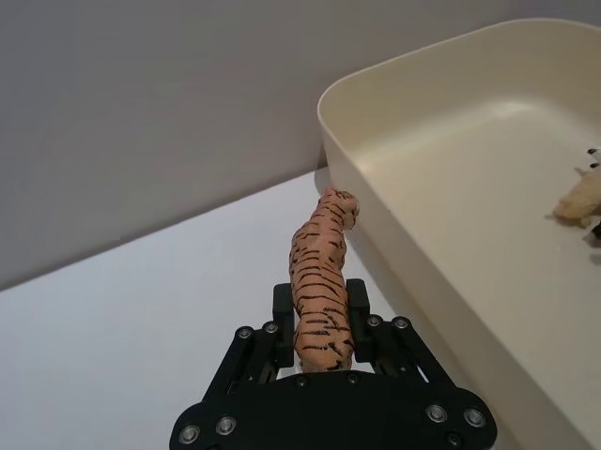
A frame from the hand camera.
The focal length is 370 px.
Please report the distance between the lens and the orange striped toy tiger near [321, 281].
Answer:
approximately 157 mm
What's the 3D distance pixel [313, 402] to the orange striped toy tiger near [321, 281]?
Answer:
approximately 56 mm
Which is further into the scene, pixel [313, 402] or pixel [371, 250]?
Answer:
pixel [371, 250]
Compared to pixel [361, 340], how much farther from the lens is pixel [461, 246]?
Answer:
approximately 124 mm
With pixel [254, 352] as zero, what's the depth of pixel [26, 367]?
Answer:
approximately 105 mm
